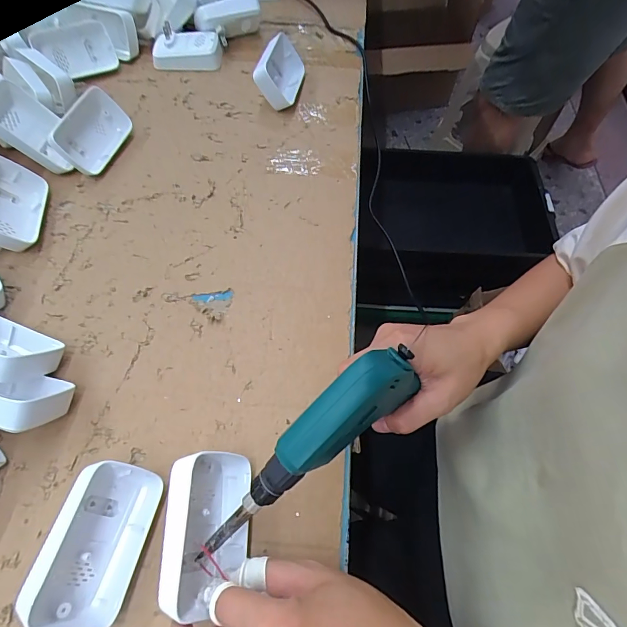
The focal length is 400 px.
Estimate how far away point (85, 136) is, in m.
0.449
